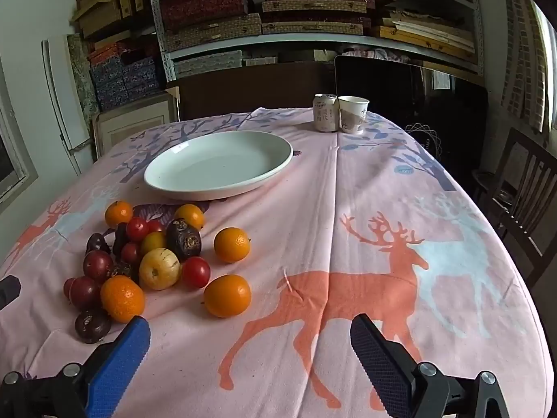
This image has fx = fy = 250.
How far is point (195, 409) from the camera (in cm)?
14.8
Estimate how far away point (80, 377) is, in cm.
5.8
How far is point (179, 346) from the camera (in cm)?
19.2
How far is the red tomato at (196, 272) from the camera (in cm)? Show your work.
Physical size ≈ 3.0 cm
Edge pixels: (196, 256), (196, 287)
Apparent size = 287 - 256 = 31 px
Distance from the camera = focal length * physical size / apparent size = 250 * 3.0 / 31 = 24.2 cm
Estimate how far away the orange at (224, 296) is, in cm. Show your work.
Physical size ≈ 4.0 cm
Edge pixels: (204, 300), (250, 291)
Apparent size = sqrt((250 - 204)^2 + (300 - 291)^2) = 47 px
Distance from the camera = focal length * physical size / apparent size = 250 * 4.0 / 47 = 21.3 cm
